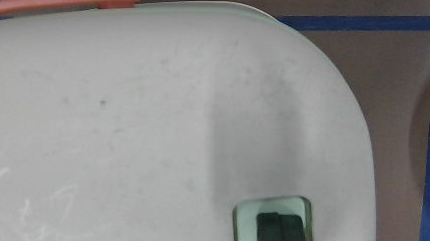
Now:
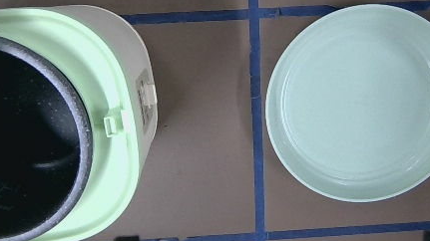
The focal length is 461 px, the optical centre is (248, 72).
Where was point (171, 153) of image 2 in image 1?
hidden
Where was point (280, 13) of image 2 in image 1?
out of view
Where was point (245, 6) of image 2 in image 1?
out of view
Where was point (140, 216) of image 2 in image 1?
out of view
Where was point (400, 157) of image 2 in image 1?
out of view
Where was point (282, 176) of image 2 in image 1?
out of view
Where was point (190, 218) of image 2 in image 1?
out of view
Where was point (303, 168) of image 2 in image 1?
out of view
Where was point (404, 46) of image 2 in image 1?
out of view
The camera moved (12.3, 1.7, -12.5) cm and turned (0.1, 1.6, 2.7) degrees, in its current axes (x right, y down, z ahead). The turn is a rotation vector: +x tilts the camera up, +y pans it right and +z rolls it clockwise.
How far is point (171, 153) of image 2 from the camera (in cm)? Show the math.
Same point in image 1: hidden, so can't triangulate
Estimated depth ≈ 47.6 cm
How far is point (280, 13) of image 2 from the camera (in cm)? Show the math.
Same point in image 1: out of view, so can't triangulate
Estimated depth ≈ 45.4 cm
